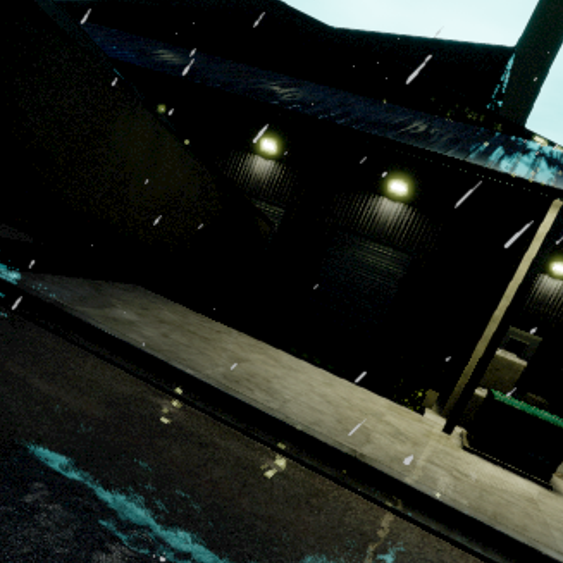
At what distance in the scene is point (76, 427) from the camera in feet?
16.2

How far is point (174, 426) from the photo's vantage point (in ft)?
19.9

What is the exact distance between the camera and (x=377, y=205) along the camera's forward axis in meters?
20.9

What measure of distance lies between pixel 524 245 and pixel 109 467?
17.7m

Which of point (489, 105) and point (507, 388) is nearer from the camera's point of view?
point (507, 388)

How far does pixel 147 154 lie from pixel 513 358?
10048 millimetres

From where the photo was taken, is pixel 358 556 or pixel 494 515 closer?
pixel 358 556

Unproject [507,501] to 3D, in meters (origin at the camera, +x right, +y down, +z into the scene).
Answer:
(3.07, 3.09, 7.75)

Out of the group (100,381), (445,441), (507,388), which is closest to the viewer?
(100,381)

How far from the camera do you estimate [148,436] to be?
5472 mm

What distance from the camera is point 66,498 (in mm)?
3706

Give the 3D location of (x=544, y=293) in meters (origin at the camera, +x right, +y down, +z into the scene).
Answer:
(10.58, 0.81, 24.90)

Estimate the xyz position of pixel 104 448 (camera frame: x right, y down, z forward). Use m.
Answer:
(-1.65, 1.55, 4.77)

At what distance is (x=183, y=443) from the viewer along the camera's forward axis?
568 centimetres

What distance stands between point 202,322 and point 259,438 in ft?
18.7

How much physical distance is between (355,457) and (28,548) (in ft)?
15.2

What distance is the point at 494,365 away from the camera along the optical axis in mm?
14555

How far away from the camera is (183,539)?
384 cm

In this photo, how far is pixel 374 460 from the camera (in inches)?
275

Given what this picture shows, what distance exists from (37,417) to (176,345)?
4183 millimetres

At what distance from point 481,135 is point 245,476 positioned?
52.0 ft

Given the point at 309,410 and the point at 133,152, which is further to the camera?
the point at 133,152

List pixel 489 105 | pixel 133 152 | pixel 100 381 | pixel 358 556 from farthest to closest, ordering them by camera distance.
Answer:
pixel 489 105 > pixel 133 152 > pixel 100 381 > pixel 358 556
